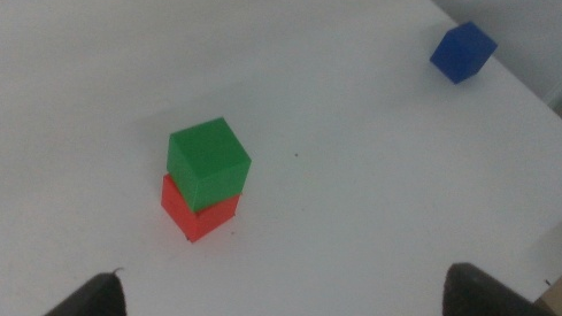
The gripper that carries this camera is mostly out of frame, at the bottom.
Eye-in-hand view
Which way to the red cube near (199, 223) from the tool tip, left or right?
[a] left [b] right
a
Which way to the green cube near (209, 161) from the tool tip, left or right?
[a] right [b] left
b
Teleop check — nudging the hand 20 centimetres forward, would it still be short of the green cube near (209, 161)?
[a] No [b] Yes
b
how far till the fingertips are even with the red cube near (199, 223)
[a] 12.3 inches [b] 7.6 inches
a
